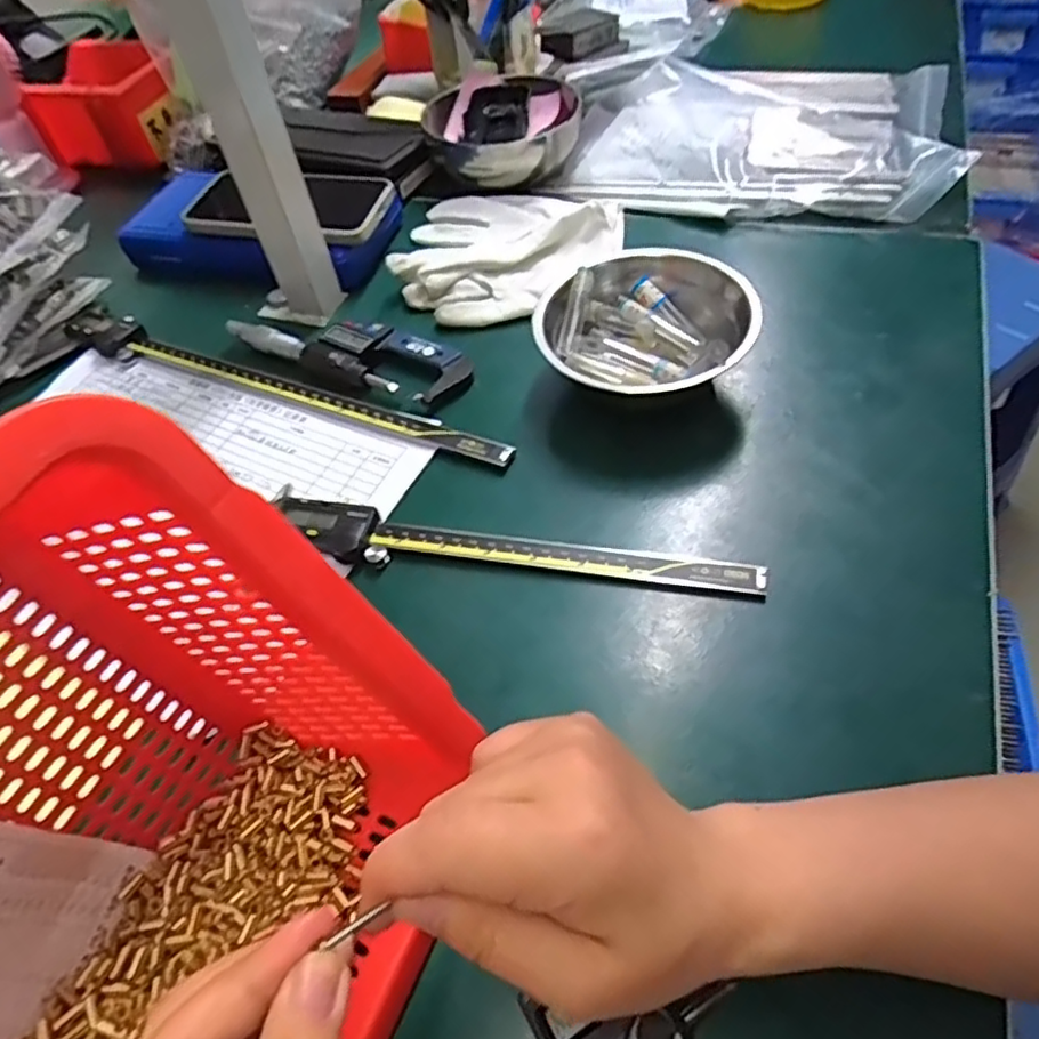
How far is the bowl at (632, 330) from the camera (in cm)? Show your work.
Edge pixels: (532, 322), (762, 322)
Real span ≈ 14.2 cm
Span in pixels = 762 − 532 = 230 px
Focal length ≈ 730 px
Distance from the camera = focal length × real span ÷ span in pixels = 730 × 14.2 ÷ 230 = 45.1 cm
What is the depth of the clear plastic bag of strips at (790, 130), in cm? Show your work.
Edge pixels: (576, 146), (978, 157)
Real span ≈ 33.6 cm
Span in pixels = √((978 − 576)² + (157 − 146)²) = 402 px
Distance from the camera = focal length × real span ÷ span in pixels = 730 × 33.6 ÷ 402 = 61.0 cm
